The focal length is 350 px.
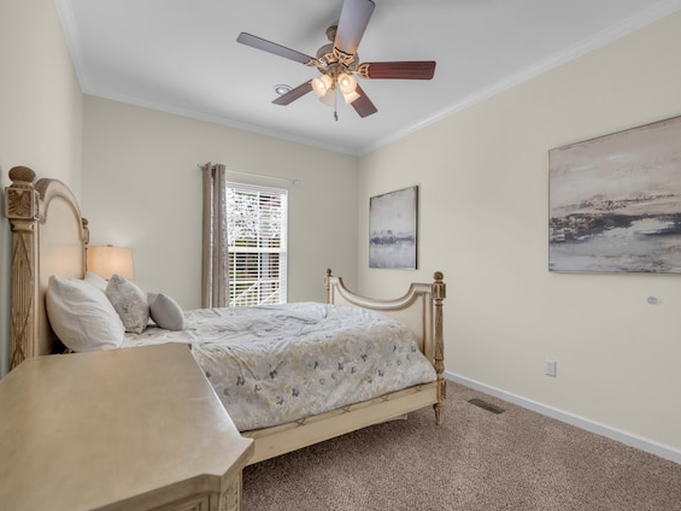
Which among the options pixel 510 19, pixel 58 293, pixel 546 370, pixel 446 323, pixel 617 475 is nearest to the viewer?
pixel 58 293

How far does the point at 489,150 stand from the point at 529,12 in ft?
3.68

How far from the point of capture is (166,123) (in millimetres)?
3537

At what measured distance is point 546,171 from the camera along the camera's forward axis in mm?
2644

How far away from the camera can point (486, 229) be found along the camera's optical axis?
3.12m

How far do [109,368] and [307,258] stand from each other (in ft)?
11.2

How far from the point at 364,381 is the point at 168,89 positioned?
9.93 ft

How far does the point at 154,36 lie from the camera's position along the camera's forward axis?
247 cm

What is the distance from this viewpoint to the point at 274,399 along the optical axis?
1785 mm

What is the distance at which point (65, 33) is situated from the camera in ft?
7.83

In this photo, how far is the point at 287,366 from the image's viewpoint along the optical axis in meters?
1.87

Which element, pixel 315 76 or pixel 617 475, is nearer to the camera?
pixel 617 475

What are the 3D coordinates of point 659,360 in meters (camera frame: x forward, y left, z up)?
(2.05, -1.96, -0.65)

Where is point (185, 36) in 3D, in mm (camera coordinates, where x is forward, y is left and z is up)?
(2459, 1076, 1520)

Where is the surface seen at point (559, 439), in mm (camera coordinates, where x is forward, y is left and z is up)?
(2234, -1456, -1218)

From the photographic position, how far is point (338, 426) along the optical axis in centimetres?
202

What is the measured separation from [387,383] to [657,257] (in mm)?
1819

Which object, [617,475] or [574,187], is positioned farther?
[574,187]

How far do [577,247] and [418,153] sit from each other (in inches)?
77.9

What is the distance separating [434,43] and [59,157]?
2.64 m

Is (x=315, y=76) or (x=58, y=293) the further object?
(x=315, y=76)

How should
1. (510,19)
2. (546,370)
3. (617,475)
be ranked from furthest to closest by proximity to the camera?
(546,370)
(510,19)
(617,475)

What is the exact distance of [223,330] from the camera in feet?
7.40
